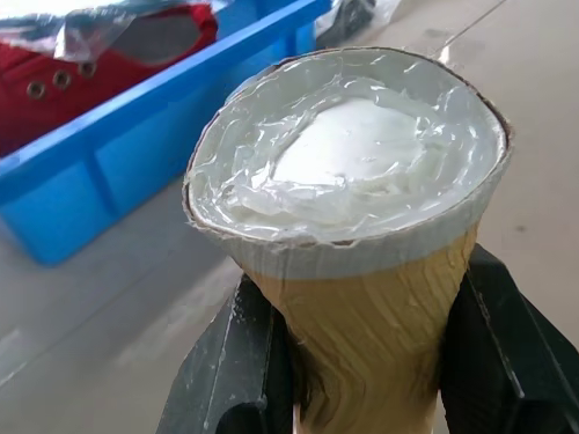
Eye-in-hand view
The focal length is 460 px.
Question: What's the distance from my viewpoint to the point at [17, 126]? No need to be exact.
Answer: About 0.25 m

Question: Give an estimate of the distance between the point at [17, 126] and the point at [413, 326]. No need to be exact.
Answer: About 0.25 m

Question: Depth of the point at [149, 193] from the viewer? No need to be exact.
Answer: About 0.26 m

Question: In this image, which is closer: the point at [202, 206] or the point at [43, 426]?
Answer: The point at [202, 206]

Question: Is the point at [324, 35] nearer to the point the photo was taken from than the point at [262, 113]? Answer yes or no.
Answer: No

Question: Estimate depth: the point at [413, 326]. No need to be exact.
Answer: About 0.06 m

